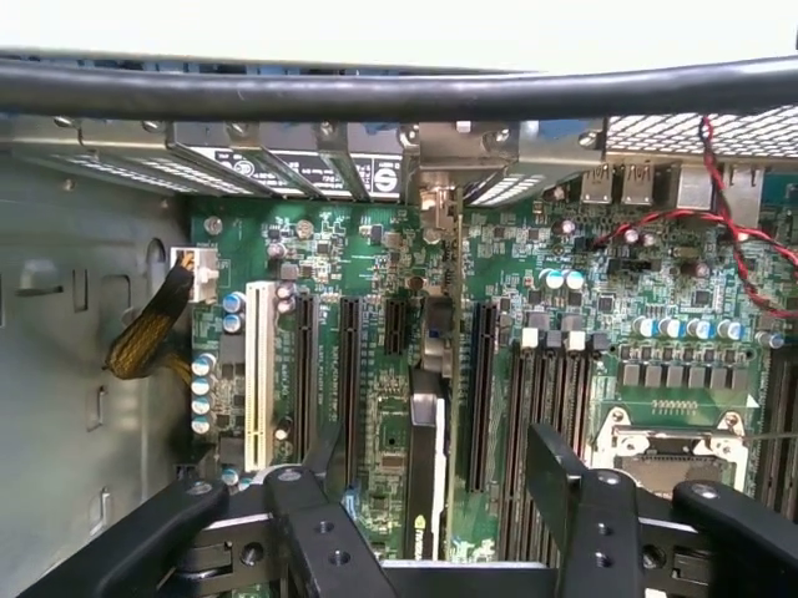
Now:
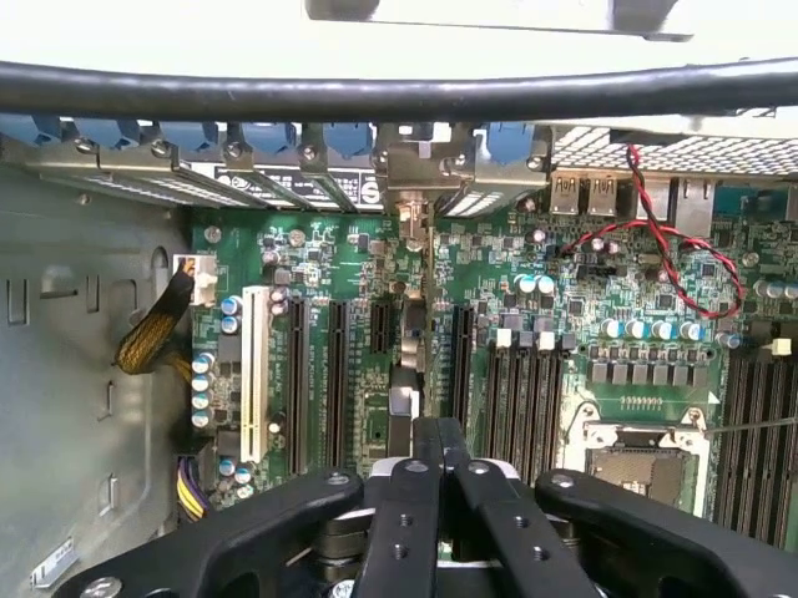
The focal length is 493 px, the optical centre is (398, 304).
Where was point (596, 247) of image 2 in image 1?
[630, 239]
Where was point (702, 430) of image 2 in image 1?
[740, 436]
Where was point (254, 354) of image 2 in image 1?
[259, 355]
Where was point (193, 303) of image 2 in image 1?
[193, 300]
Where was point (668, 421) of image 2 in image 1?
[704, 427]
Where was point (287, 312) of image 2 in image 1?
[294, 309]
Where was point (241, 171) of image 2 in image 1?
[246, 148]
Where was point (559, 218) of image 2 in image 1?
[588, 208]
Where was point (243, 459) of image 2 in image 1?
[247, 468]
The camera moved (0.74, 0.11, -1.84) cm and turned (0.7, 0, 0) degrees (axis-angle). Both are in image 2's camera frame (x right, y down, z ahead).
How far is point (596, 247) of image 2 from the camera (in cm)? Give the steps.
Same point in image 1: (630, 239)
Lens distortion: small
With the camera's turn undone = (630, 239) rotated by (-0.7, 0, 0) degrees = (630, 245)
Parallax in x = 630 - 596 = 34 px
Pixels from centre = 630 - 398 = 232 px
Depth = (focal length * move right - pixels from centre * move ahead) / parallax = (493 * 0.74 - 232 * (-1.84)) / 34 = (364.82 - (-426.88)) / 34 = 791.7 / 34 = 23.3 cm
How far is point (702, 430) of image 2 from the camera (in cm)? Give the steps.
Same point in image 1: (740, 436)
Lens distortion: small
With the camera's turn undone = (740, 436) rotated by (-0.7, 0, 0) degrees = (741, 442)
Parallax in x = 741 - 702 = 39 px
Pixels from centre = 741 - 398 = 343 px
Depth = (focal length * move right - pixels from centre * move ahead) / parallax = (493 * 0.74 - 343 * (-1.84)) / 39 = (364.82 - (-631.12)) / 39 = 995.94 / 39 = 25.5 cm
